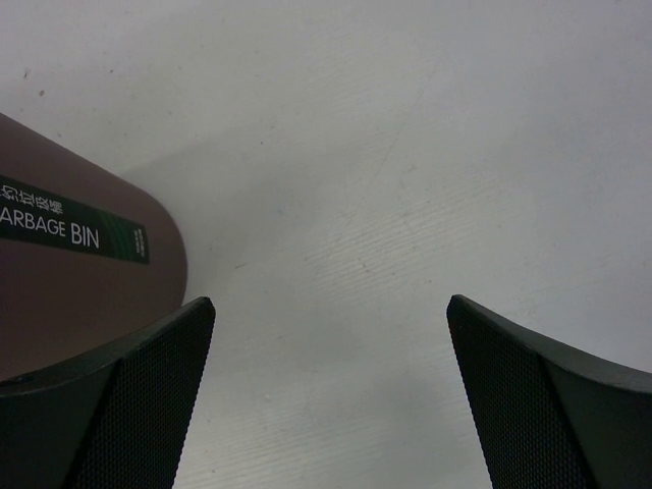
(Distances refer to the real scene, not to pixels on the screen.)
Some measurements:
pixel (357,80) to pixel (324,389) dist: 24 centimetres.
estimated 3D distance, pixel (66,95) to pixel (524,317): 42 centimetres.
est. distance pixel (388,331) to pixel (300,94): 20 centimetres.
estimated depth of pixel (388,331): 29 centimetres.
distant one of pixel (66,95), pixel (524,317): Pixel (66,95).
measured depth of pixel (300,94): 32 centimetres.
